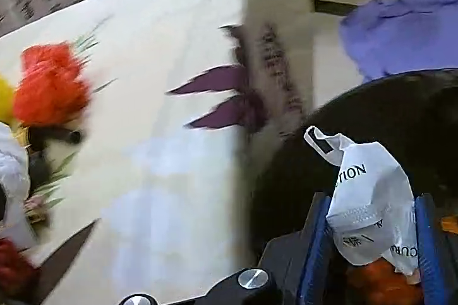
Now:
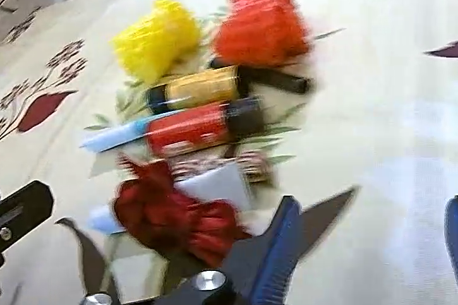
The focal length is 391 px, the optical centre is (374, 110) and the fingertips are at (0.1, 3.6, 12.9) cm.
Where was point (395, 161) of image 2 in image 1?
[124, 195]
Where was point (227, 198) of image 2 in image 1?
[10, 237]
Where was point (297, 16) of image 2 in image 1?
[78, 75]
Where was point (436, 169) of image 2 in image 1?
[149, 199]
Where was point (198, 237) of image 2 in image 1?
out of view
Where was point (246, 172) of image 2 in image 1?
[27, 215]
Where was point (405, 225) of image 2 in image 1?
[124, 248]
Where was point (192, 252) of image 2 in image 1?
out of view
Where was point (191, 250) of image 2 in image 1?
out of view
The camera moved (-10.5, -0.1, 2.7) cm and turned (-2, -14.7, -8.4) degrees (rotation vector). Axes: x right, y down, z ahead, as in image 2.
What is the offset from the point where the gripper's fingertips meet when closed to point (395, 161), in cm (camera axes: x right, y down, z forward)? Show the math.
Same point in image 1: (124, 195)
Lens distortion: too large to triangulate
Depth ≈ 18.9 cm
Right of the camera = (x - centre x) * depth / focal length = (395 - 374) * 18.9 / 391 = 1.0 cm
Down from the camera = (y - centre y) * depth / focal length = (161 - 110) * 18.9 / 391 = 2.5 cm
Offset = (right, down, depth) - fingertips = (1.0, 2.5, 18.9) - (0.1, 3.6, 12.9) = (0.9, -1.1, 6.0) cm
If I closed now, would that point be between the fingertips? no
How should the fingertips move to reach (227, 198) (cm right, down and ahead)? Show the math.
Same point in image 1: (10, 237)
Lens distortion: too large to triangulate
Depth ≈ 17.4 cm
Right of the camera ≈ -7.0 cm
Down from the camera ≈ 4.2 cm
Offset = (right, down, depth) - fingertips = (-7.0, 4.2, 17.4) - (0.1, 3.6, 12.9) = (-7.1, 0.6, 4.5) cm
If I closed now, would that point be between the fingertips? no
